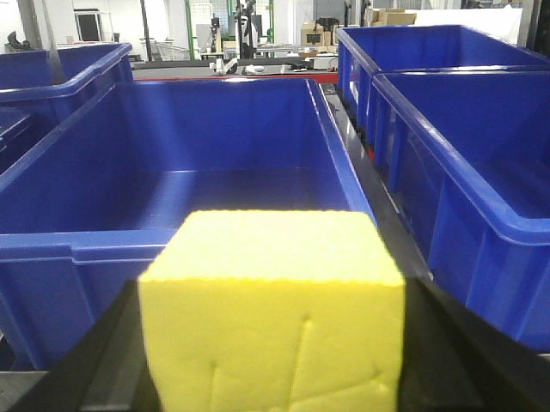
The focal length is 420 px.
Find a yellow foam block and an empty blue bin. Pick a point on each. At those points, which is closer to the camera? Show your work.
Yellow foam block: at (272, 250), depth ≈ 8.2 cm
Empty blue bin: at (215, 184), depth ≈ 77.7 cm
Compare the depths: 8.2 < 77.7
Closer to the camera: yellow foam block
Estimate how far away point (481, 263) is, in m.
0.394
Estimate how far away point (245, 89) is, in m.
0.768
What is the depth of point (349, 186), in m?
0.402
